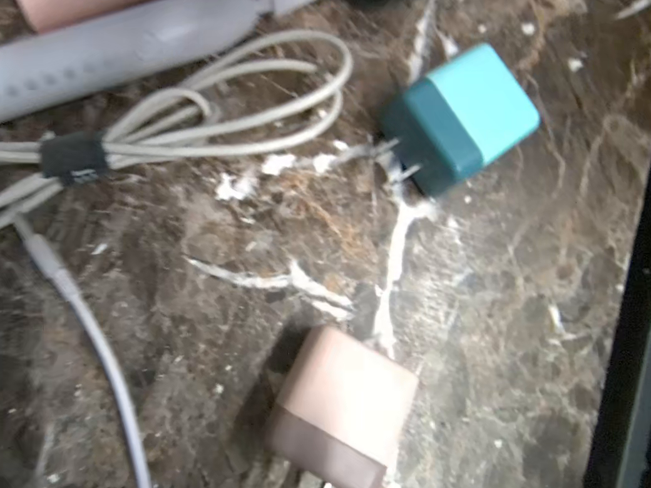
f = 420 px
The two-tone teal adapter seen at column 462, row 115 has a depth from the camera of 176 mm.
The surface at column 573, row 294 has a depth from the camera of 202 mm.
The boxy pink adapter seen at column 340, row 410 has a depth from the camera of 144 mm.
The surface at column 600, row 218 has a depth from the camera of 212 mm.
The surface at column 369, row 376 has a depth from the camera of 149 mm.
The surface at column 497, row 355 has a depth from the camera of 189 mm.
